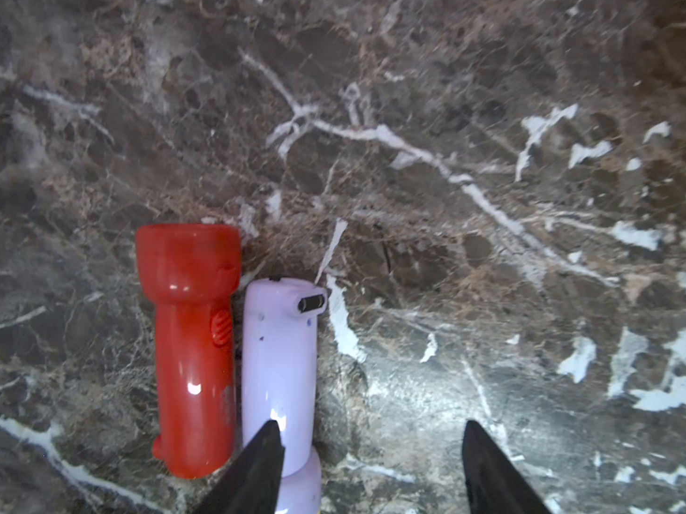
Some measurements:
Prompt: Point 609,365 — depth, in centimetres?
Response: 15.6 centimetres

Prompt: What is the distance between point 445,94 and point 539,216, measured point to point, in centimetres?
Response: 7.8 centimetres

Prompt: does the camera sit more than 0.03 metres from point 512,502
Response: Yes

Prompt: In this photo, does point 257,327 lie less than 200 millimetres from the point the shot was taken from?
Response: Yes

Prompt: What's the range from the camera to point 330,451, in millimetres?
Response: 188 millimetres

